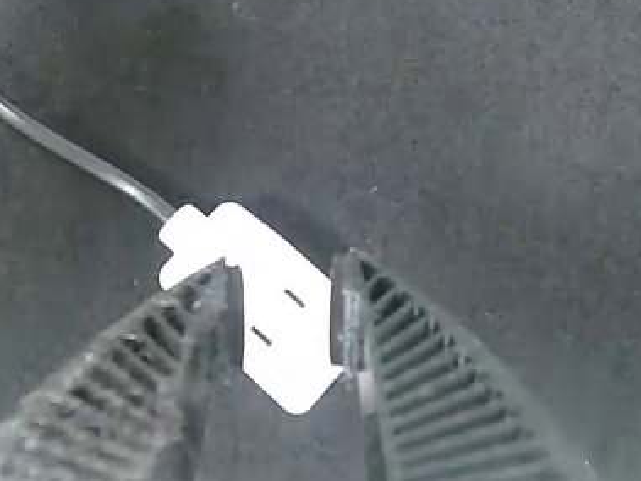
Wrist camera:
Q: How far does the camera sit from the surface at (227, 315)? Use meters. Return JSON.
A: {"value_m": 0.125}
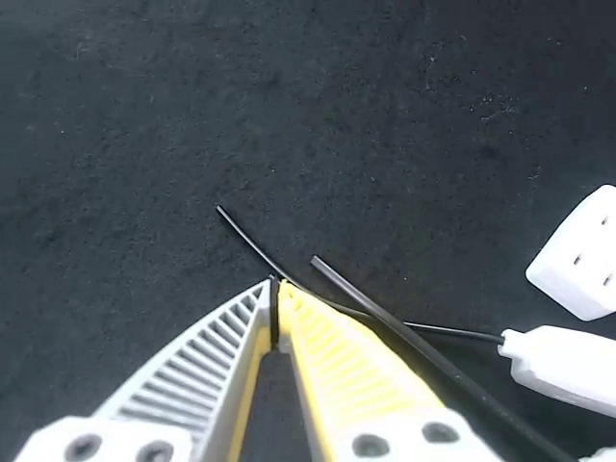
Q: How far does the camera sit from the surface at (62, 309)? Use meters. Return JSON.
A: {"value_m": 0.186}
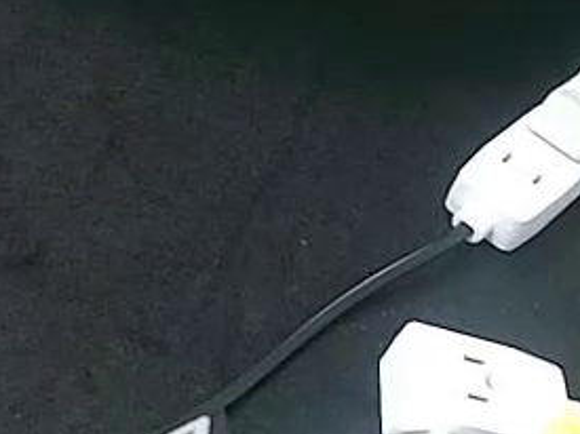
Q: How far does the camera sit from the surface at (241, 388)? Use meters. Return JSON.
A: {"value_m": 0.256}
